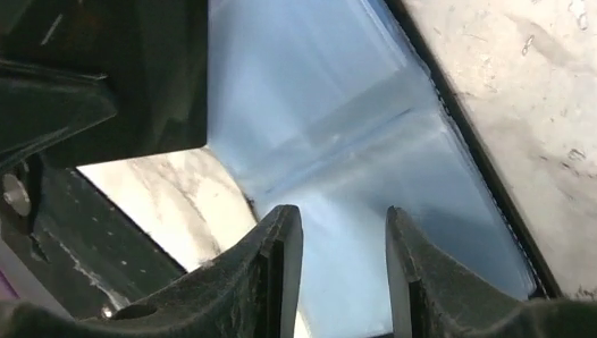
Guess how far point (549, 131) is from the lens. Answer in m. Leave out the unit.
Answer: 0.126
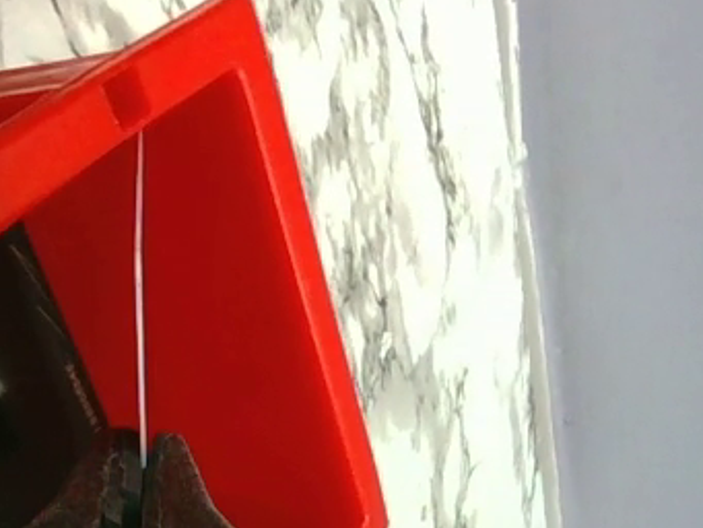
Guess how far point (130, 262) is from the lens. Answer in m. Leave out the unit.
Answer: 0.177
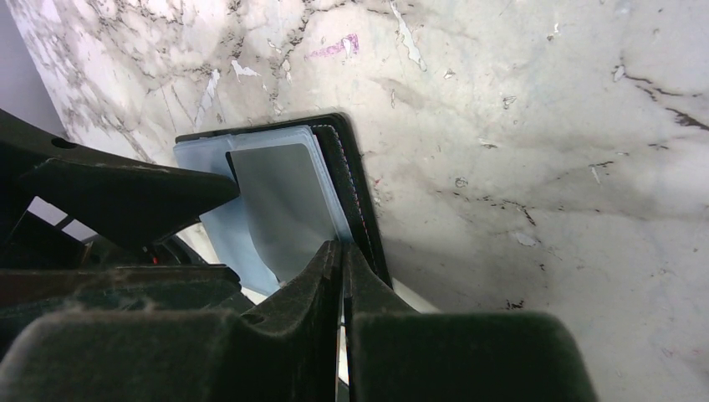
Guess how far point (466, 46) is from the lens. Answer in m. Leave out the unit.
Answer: 0.088
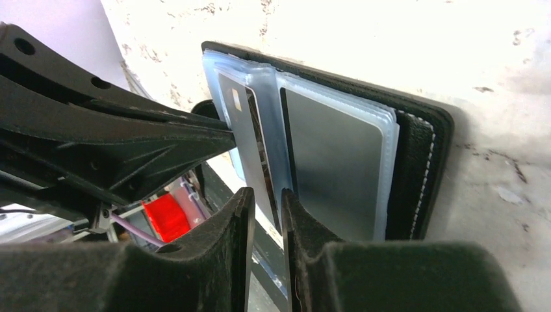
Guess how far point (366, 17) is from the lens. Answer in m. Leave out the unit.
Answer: 0.082
